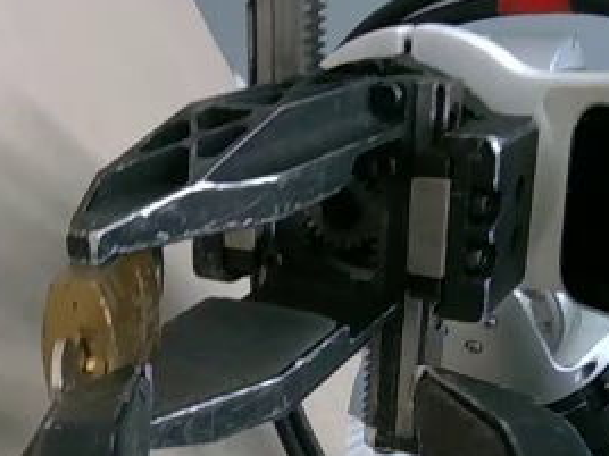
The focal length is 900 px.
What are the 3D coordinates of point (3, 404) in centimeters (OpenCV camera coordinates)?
(-7.3, 4.3, 20.9)

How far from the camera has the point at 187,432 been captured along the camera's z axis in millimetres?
124

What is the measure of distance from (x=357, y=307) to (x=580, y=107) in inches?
2.09

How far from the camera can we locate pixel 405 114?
0.158 meters

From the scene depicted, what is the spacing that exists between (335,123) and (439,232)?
0.104 feet

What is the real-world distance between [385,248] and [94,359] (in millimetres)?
73

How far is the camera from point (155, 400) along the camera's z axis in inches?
4.91

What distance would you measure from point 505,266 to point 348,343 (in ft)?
0.110

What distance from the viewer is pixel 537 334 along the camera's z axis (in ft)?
0.924

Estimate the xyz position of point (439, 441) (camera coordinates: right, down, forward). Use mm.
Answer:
(15, 24, 101)

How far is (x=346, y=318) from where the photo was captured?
0.164 m

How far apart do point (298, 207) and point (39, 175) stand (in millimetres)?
177

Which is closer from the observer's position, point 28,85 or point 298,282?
point 298,282

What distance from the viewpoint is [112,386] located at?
10.4 cm

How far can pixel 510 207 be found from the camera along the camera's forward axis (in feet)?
0.545

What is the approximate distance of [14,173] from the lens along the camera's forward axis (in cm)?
27.3

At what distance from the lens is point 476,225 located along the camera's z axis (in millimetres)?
161

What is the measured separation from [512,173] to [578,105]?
0.061 ft

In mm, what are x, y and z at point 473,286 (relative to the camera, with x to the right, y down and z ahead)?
(30, 11, 165)
